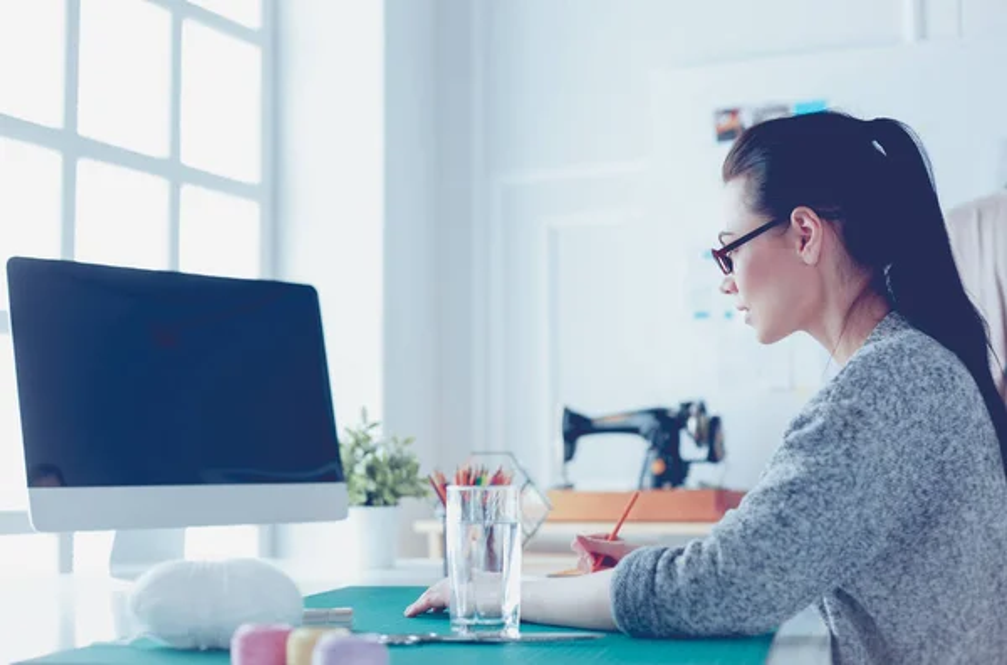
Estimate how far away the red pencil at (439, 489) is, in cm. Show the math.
Edge pixels: (432, 474), (446, 506)
True size parallel to the image plane ≈ 5.1 cm
Size in pixels = √((446 − 432)² + (506 − 474)²) = 35 px
Focal length ≈ 1320 px
Distance = focal length × true size ÷ size in pixels = 1320 × 5.1 ÷ 35 = 192.3 cm
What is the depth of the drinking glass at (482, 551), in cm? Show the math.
Edge pixels: (482, 486), (482, 628)
True size parallel to the image plane ≈ 12.9 cm
Size in pixels = 628 − 486 = 142 px
Distance = focal length × true size ÷ size in pixels = 1320 × 12.9 ÷ 142 = 119.9 cm
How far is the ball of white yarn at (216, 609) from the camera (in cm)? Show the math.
Edge pixels: (130, 607), (303, 601)
True size parallel to the image plane ≈ 14.4 cm
Size in pixels = √((303 − 130)² + (607 − 601)²) = 173 px
Distance = focal length × true size ÷ size in pixels = 1320 × 14.4 ÷ 173 = 109.9 cm
